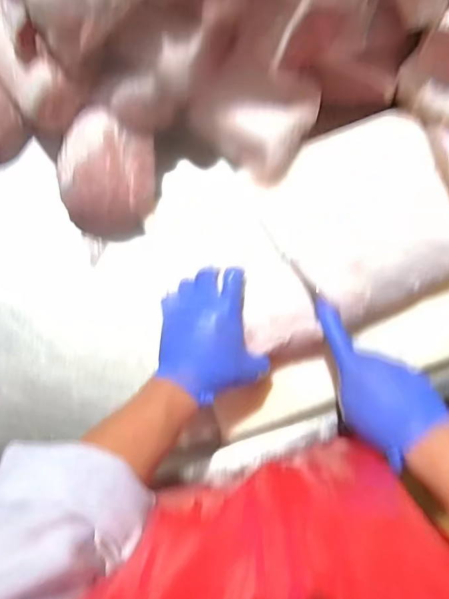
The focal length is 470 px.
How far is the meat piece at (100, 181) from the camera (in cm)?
59.0
